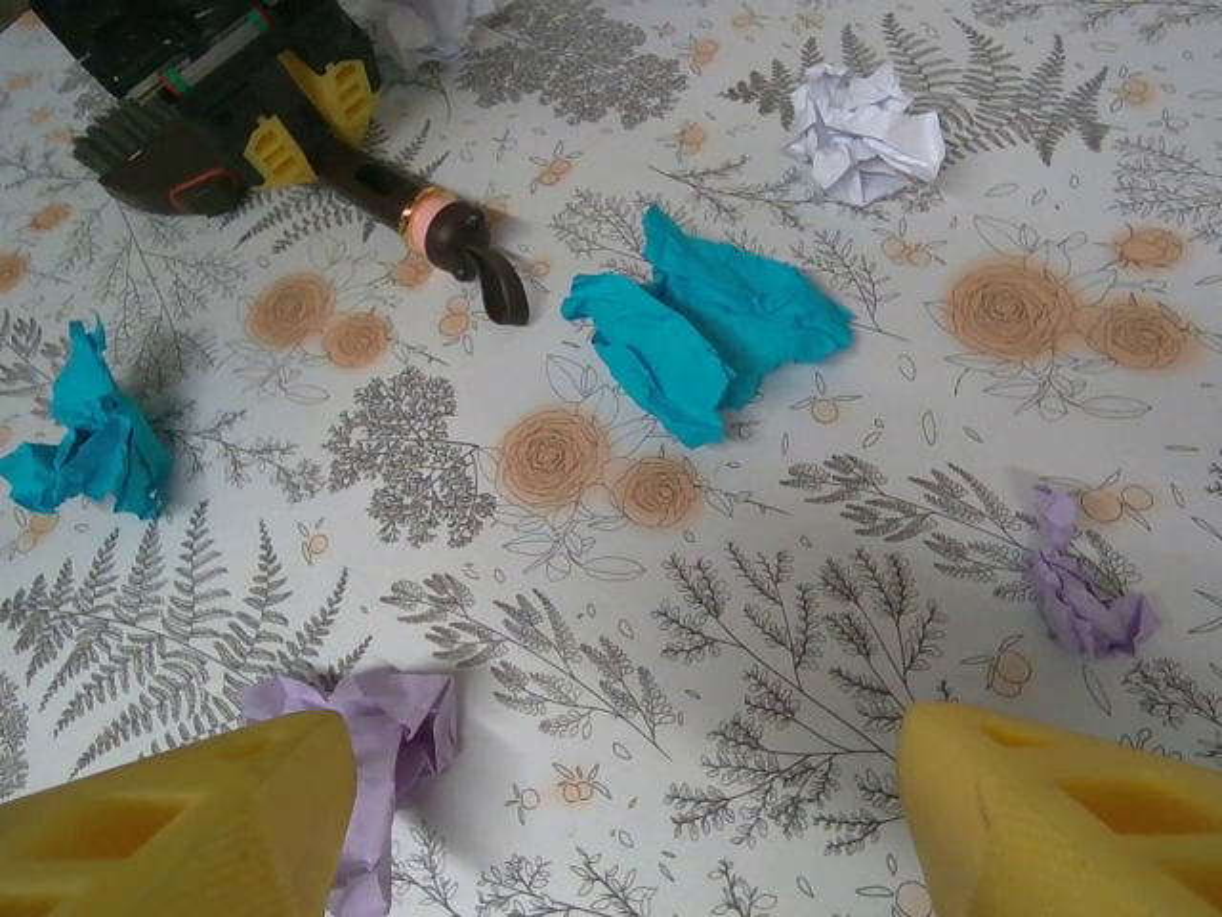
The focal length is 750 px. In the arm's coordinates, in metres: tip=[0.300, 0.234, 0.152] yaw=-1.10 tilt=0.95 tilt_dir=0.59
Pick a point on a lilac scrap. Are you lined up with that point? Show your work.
Lilac scrap: at (392, 736)
Spot straight below the gripper: (706, 809)
Error right in the picture ~ -0.087 m
Error up in the picture ~ 0.021 m
Picture right, in the arm's axes = (cos(yaw), sin(yaw)) = (cos(-1.10), sin(-1.10)) = (0.454, -0.891)
Picture up, in the arm's axes = (-sin(yaw), cos(yaw)) = (0.891, 0.454)
Move = error right * picture right + error up * picture up = -0.087 * (0.454, -0.891) + 0.021 * (0.891, 0.454) = (-0.021, 0.087) m
New position = tip + move = (0.300, 0.234) + (-0.021, 0.087) = (0.279, 0.321) m
Length of the move = sqrt((-0.021)**2 + 0.087**2) = 0.089 m
Lined up (within 0.02 m)? 0.089 >= 0.02, so no
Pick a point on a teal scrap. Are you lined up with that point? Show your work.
Teal scrap: at (697, 325)
Spot straight below the gripper: (706, 809)
Error right in the picture ~ 0.010 m
Error up in the picture ~ 0.156 m
Picture right, in the arm's axes = (cos(yaw), sin(yaw)) = (cos(-1.10), sin(-1.10)) = (0.454, -0.891)
Picture up, in the arm's axes = (-sin(yaw), cos(yaw)) = (0.891, 0.454)
Move = error right * picture right + error up * picture up = 0.010 * (0.454, -0.891) + 0.156 * (0.891, 0.454) = (0.144, 0.062) m
New position = tip + move = (0.300, 0.234) + (0.144, 0.062) = (0.444, 0.296) m
Length of the move = sqrt(0.144**2 + 0.062**2) = 0.157 m
Lined up (within 0.02 m)? 0.157 >= 0.02, so no
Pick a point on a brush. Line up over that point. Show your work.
Brush: at (382, 188)
Spot straight below the gripper: (706, 809)
Error right in the picture ~ -0.117 m
Error up in the picture ~ 0.240 m
Picture right, in the arm's axes = (cos(yaw), sin(yaw)) = (cos(-1.10), sin(-1.10)) = (0.454, -0.891)
Picture up, in the arm's axes = (-sin(yaw), cos(yaw)) = (0.891, 0.454)
Move = error right * picture right + error up * picture up = -0.117 * (0.454, -0.891) + 0.240 * (0.891, 0.454) = (0.161, 0.213) m
New position = tip + move = (0.300, 0.234) + (0.161, 0.213) = (0.461, 0.447) m
Length of the move = sqrt(0.161**2 + 0.213**2) = 0.267 m
Lined up before the move (within 0.02 m)? 0.267 >= 0.02, so no
